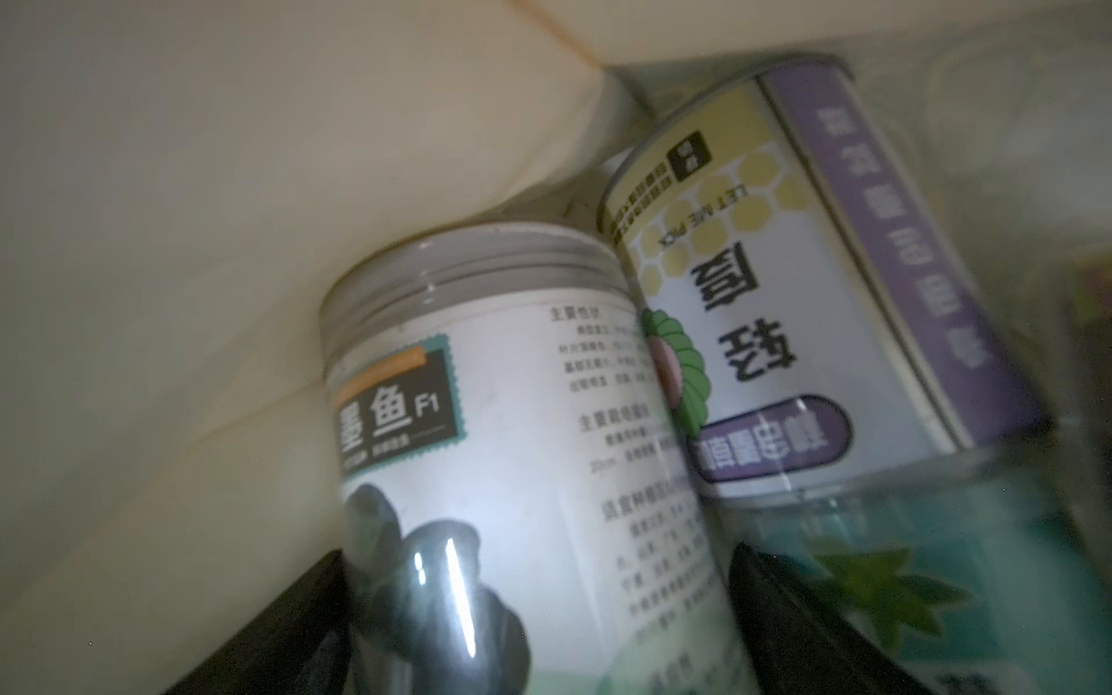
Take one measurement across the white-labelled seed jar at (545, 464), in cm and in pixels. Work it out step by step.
True span: about 7.6 cm
Opposite edges: (340, 479), (684, 454)
Apparent span = sqrt((684 - 340)^2 + (479 - 454)^2) = 345 px
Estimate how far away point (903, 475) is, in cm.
7.0
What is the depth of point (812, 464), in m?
0.076
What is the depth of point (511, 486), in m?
0.071
